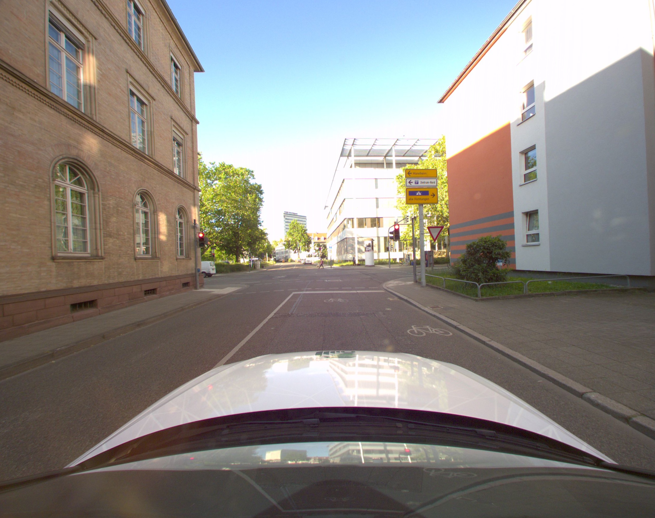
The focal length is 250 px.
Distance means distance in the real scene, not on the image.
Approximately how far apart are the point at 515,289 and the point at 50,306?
13228 mm

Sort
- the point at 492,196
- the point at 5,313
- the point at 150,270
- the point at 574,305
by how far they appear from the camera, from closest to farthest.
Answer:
1. the point at 5,313
2. the point at 574,305
3. the point at 150,270
4. the point at 492,196

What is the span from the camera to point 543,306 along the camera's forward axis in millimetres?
6383

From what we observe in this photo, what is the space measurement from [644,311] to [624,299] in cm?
176

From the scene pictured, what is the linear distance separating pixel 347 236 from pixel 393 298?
1490 inches

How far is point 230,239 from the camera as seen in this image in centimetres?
4643

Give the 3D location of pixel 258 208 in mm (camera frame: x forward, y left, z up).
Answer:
(36043, 10774, 7139)

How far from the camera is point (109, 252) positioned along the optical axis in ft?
26.9

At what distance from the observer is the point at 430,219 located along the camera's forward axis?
41.0 meters

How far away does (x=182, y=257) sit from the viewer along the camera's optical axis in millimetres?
13404

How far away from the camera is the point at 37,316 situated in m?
5.88

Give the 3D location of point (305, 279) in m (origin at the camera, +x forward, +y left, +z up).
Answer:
(18.00, 1.93, -1.58)

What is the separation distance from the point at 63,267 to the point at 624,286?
1631 cm

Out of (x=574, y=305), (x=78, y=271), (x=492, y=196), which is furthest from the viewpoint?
(x=492, y=196)

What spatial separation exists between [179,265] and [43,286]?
659 cm

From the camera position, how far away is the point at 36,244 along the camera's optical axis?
5.96 m

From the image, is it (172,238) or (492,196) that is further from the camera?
(492,196)

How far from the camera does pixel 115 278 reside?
843 centimetres

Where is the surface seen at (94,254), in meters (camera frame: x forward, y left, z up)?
(7.75, 7.53, 0.09)

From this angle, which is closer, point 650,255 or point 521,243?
point 650,255

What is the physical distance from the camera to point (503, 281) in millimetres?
8893

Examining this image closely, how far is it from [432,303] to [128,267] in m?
10.8

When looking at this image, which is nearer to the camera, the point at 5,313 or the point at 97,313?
the point at 5,313
